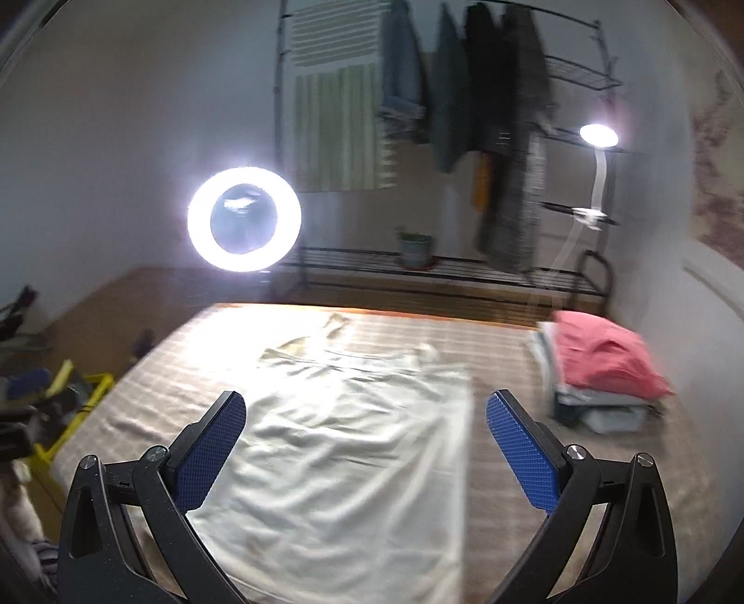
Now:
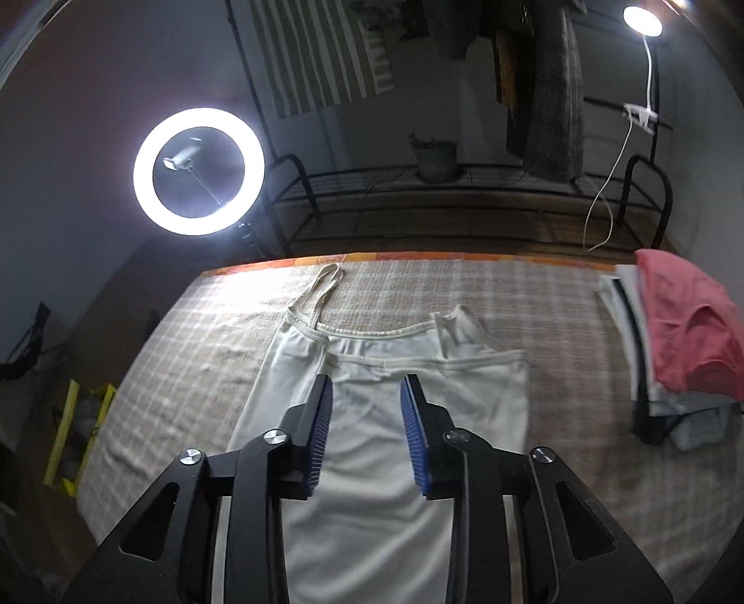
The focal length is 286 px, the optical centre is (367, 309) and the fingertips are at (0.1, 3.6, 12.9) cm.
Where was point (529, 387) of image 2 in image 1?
[471, 385]
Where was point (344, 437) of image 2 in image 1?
[349, 410]
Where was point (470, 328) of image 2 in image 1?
[432, 354]
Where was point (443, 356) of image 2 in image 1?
[414, 368]
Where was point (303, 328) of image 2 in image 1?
[317, 348]
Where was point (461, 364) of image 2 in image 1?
[426, 372]
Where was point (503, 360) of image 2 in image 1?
[454, 369]
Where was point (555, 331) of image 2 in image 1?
[491, 362]
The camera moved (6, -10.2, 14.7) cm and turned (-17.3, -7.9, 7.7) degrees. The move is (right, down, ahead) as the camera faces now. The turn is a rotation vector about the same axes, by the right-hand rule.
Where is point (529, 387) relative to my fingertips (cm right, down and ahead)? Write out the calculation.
Same point in image 1: (471, 385)
Lens distortion: noticeable, but triangulation still works here
Without the rotation = (471, 385) rotated by (17.3, 7.9, -7.7) degrees = (519, 281)
Parallax in y = 281 - 387 = -106 px
Pixels from centre = 281 - 309 = -28 px
Depth = (focal length * move down - pixels from centre * move ahead) / parallax = (286 * (-10.2) - (-28) * 14.7) / (-106) = (-2917.2 - (-411.6)) / (-106) = -2505.6 / (-106) = 23.6 cm
Right of the camera ≈ 15.6 cm
Down from the camera ≈ 7.6 cm
From the fingertips = (right, down, depth) - fingertips = (15.6, 7.6, 23.6) - (0.1, 3.6, 12.9) = (15.5, 4.0, 10.7) cm
Would closing now pinch that exact spot? no
